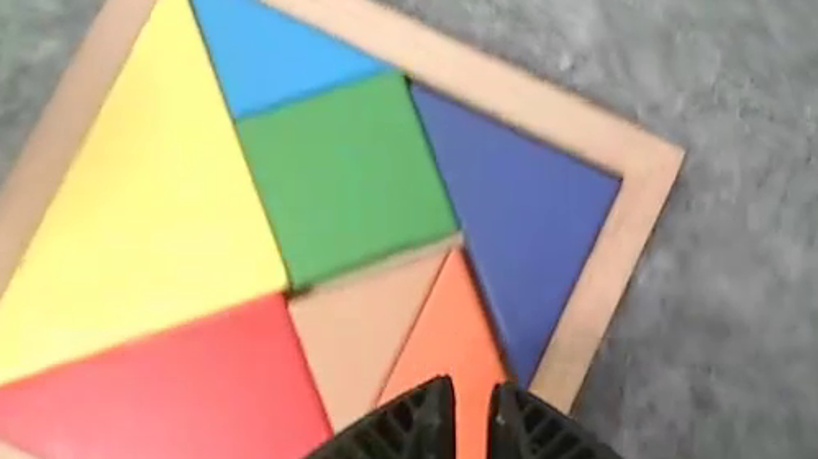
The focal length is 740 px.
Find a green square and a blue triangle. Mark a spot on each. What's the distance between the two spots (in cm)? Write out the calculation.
Green square: pixel (340, 161), depth ≈ 15.2 cm
Blue triangle: pixel (271, 59), depth ≈ 15.3 cm
Difference in the image plane ≈ 2.5 cm
Depth difference = 15.3 − 15.2 = 0.1 cm
Total distance = √(difference in the image plane² + depth difference²) = √(2.5² + 0.1²) = 2.5 cm
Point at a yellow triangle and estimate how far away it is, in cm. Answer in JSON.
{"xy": [154, 236], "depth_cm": 15.1}
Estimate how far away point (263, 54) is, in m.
0.153
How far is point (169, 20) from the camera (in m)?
0.154
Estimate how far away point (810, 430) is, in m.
0.161
